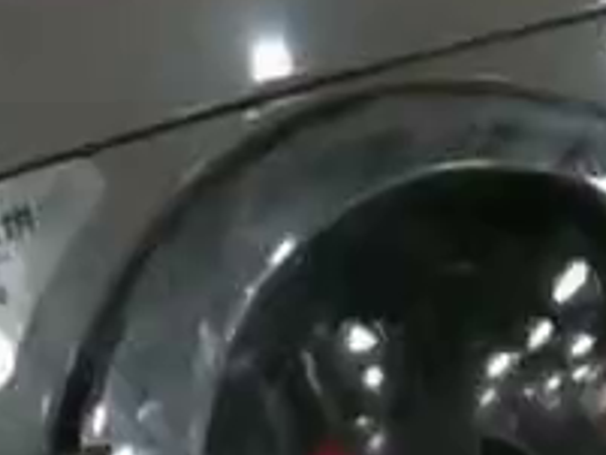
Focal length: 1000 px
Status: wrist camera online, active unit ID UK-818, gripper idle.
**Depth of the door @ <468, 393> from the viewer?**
Around 67.8 cm

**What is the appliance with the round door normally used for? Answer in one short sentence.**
It looks like a washing machine, which is used for washing clothes.

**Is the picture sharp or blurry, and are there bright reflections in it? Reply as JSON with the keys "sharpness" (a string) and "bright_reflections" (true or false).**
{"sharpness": "blurry", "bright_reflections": true}

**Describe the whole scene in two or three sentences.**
This is a close view of the front of what looks like a front-loading washing machine, with a round dark door framed by a shiny silver ring. A grey panel with a dark seam runs across the top, and part of a pale label shows at the left edge. Bright spots of light are reflected in the glossy surfaces.

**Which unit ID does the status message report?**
UK-818

